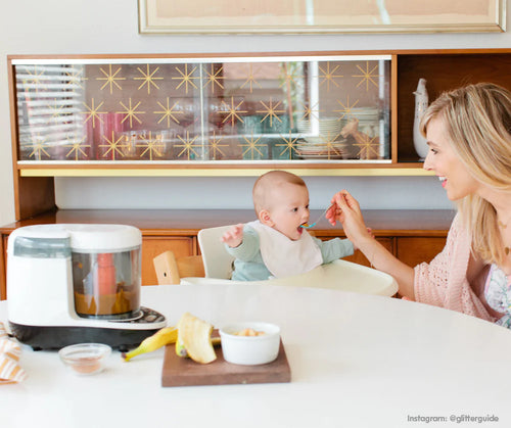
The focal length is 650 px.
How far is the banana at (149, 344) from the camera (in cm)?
115.1
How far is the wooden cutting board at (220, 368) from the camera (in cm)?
102.1
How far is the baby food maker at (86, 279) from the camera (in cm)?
118.4
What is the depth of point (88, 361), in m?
1.103
